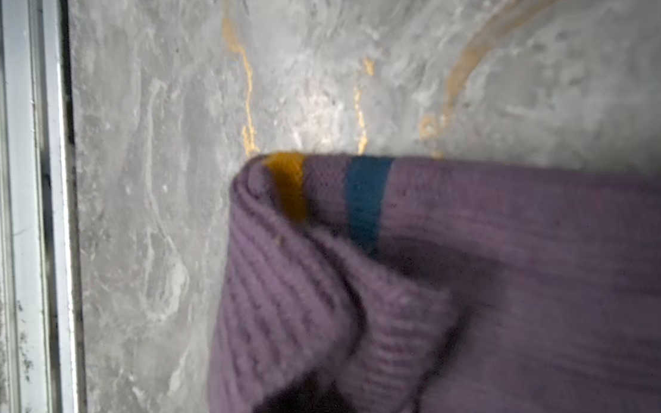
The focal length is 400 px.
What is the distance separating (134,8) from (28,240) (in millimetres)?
93

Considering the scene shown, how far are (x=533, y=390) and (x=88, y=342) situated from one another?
0.427 ft

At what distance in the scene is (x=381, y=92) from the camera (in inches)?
3.58

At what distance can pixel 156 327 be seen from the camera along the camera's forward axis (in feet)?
0.37

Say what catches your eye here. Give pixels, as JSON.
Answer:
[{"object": "cloth", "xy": [572, 348]}]

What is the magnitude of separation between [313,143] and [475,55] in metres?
0.04

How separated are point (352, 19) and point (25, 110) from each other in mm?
134

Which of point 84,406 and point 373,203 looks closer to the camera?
point 373,203

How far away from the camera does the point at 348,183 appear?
0.09 metres

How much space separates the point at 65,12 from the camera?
0.449 ft

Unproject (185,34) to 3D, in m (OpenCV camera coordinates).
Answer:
(-0.042, -0.046, 0.113)

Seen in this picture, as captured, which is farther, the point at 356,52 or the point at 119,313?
the point at 119,313

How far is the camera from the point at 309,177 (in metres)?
0.09

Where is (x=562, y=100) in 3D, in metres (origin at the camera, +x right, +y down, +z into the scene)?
(0.039, -0.017, 0.080)

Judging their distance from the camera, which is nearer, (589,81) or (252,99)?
(589,81)

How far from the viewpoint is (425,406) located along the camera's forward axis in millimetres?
80

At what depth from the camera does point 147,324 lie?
11.5cm

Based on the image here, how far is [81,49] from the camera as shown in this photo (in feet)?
0.43
